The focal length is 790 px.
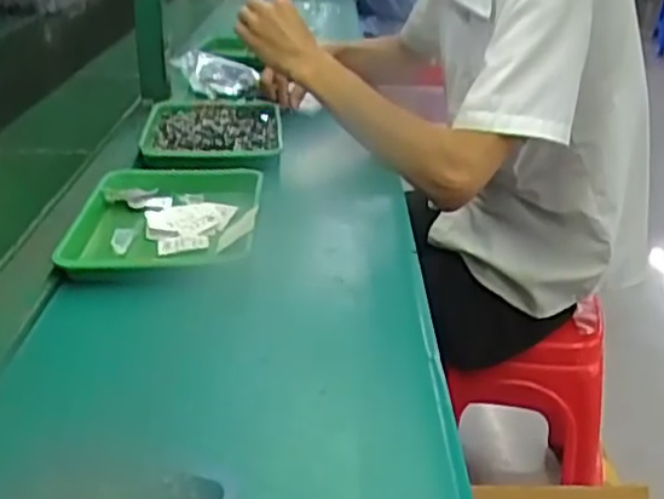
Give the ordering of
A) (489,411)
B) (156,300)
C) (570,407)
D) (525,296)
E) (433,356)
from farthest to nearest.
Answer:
(489,411), (570,407), (525,296), (156,300), (433,356)

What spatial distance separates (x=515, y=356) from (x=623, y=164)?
0.34 meters

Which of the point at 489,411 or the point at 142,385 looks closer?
the point at 142,385

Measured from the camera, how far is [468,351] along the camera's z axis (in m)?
1.19

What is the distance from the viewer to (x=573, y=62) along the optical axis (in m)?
0.91

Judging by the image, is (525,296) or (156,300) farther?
(525,296)

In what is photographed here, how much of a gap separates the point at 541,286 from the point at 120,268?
0.66 m

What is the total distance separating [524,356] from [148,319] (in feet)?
2.43

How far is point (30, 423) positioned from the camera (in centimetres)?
67.5

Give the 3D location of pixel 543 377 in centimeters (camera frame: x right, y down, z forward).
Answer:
(33.3, 20.1, 123.2)

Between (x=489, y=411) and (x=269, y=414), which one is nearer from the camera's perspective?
(x=269, y=414)

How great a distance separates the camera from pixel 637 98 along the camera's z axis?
1.05 metres

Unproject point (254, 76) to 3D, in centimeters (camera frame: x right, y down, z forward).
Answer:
(-11.6, -25.9, 119.1)

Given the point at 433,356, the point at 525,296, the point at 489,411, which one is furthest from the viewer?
the point at 489,411

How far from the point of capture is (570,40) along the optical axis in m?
0.90

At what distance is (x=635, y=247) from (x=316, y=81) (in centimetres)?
54.0

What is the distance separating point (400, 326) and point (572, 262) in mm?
493

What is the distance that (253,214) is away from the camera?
72.9 centimetres

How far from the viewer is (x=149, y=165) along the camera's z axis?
0.88 metres

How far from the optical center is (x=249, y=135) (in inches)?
38.38

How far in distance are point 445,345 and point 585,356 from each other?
0.23m

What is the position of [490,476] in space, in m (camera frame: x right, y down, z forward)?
(0.337, 0.483, 1.671)

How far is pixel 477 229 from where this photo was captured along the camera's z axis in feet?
3.83
